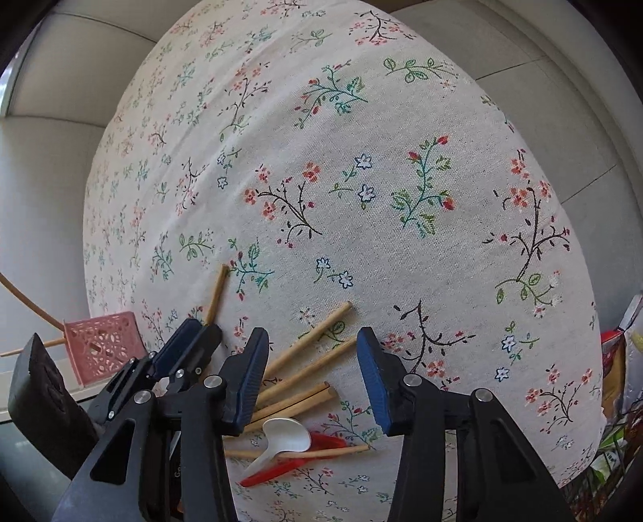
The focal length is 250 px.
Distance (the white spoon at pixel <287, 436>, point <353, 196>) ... 0.158 m
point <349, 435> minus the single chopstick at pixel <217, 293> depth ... -0.033 m
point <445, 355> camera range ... 0.113 m
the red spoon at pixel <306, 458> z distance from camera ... 0.147 m
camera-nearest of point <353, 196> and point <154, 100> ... point <353, 196>
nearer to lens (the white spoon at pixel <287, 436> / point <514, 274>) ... point <514, 274>
